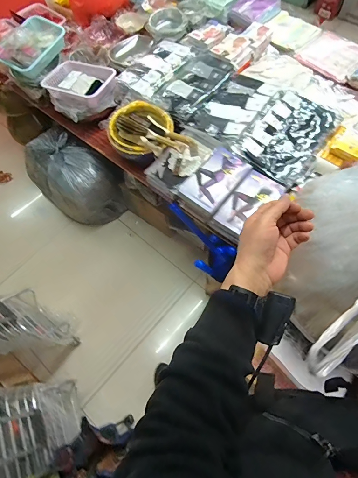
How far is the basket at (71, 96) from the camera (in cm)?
145.3
